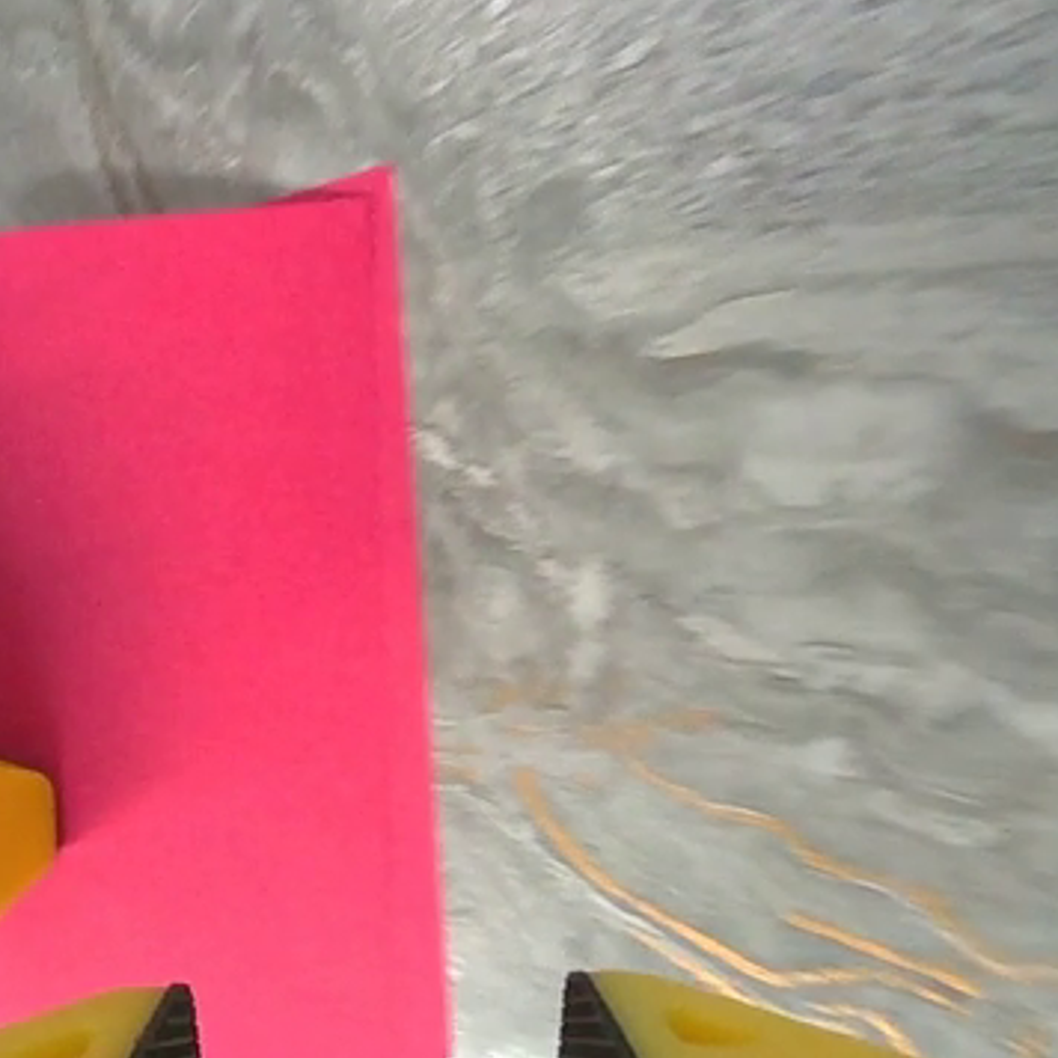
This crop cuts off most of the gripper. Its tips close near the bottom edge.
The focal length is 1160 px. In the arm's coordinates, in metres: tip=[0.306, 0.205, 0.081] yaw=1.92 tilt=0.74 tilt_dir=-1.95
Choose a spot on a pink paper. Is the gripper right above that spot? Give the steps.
Pink paper: at (173, 488)
Spot straight below the gripper: (681, 873)
Offset right in the picture ≈ -0.079 m
Offset up in the picture ≈ 0.055 m
Picture right, in the arm's axes = (cos(yaw), sin(yaw)) = (cos(1.92), sin(1.92)) = (-0.342, 0.940)
Picture up, in the arm's axes = (-sin(yaw), cos(yaw)) = (-0.940, -0.342)
Move = offset right × picture right + offset up × picture up = -0.079 × (-0.342, 0.940) + 0.055 × (-0.940, -0.342) = (-0.025, -0.093) m
New position = tip + move = (0.306, 0.205) + (-0.025, -0.093) = (0.281, 0.112) m
Distance to move = √((-0.025)² + (-0.093)²) = 0.096 m
Lined up (within 0.02 m)? 0.096 ≥ 0.02, so no
